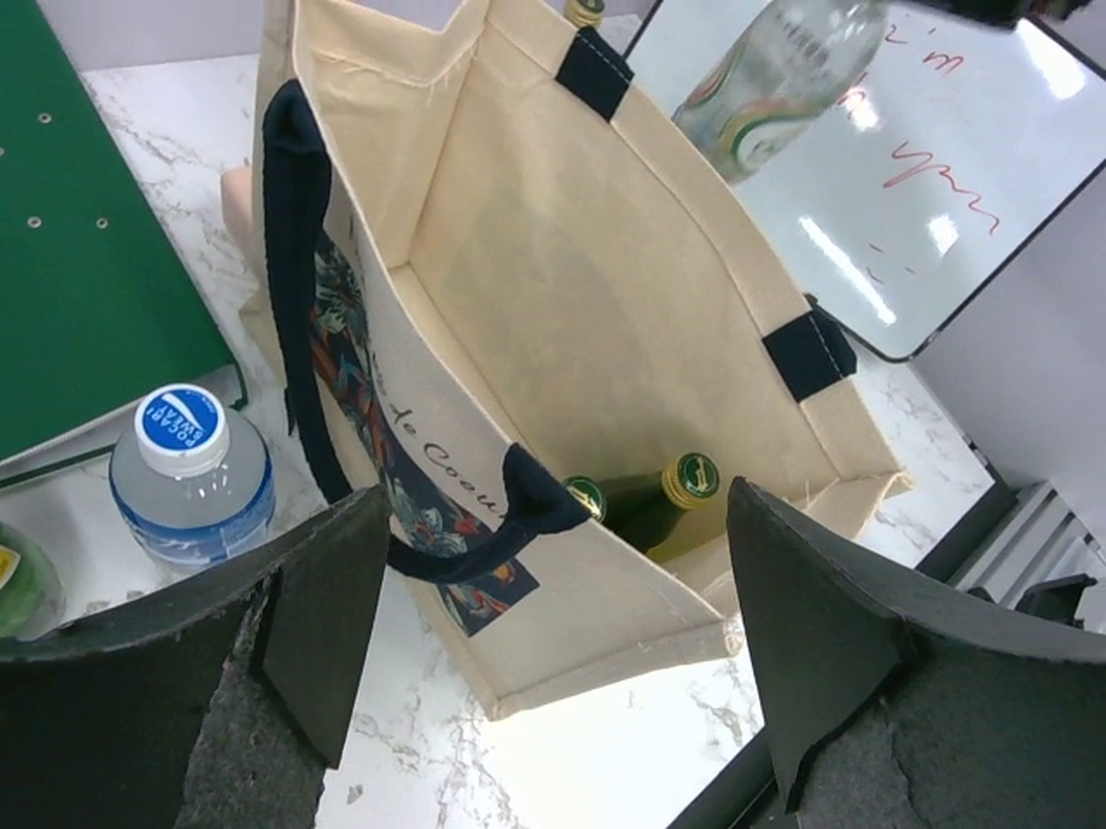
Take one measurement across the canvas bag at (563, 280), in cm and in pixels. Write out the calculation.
True size ≈ 25.0 cm
Edges: (312, 466), (712, 171)
Size in the image = √((712 - 312)² + (466 - 171)²) = 497 px
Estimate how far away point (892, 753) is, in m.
0.075
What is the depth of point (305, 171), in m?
0.268
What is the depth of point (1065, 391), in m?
0.710
